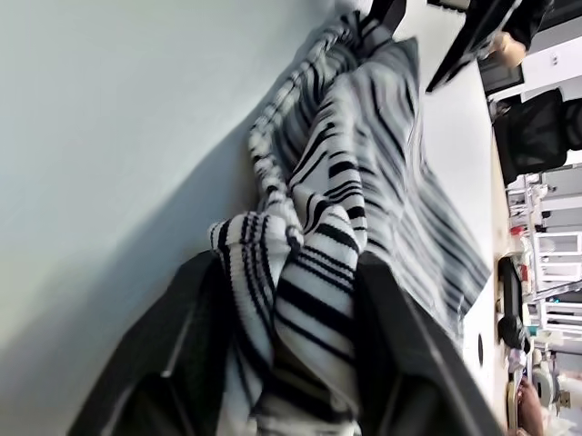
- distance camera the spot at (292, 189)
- Its depth is about 113 millimeters.
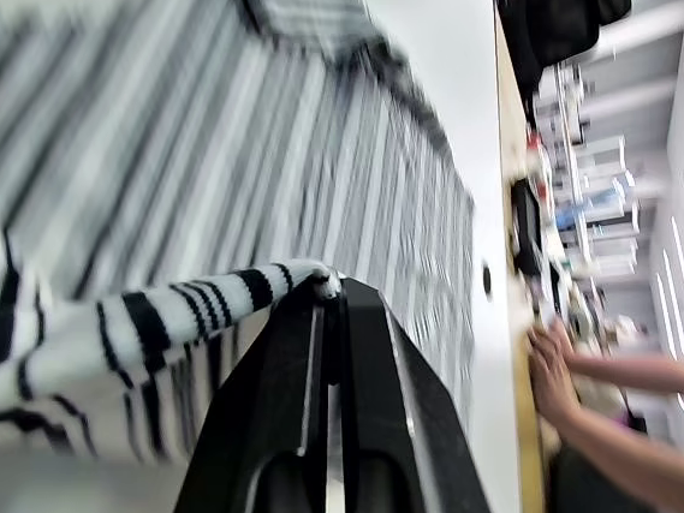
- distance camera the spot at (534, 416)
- Its depth is about 614 millimeters.
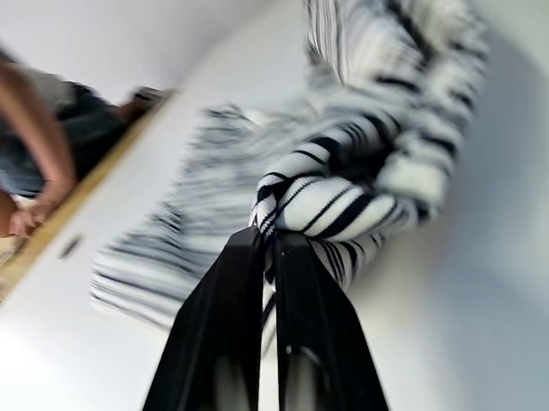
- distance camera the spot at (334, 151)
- Its depth is about 108 millimeters.
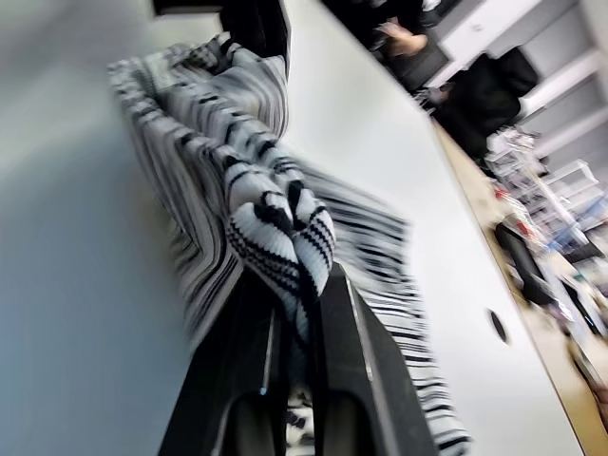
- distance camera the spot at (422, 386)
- Its depth is about 211 millimeters.
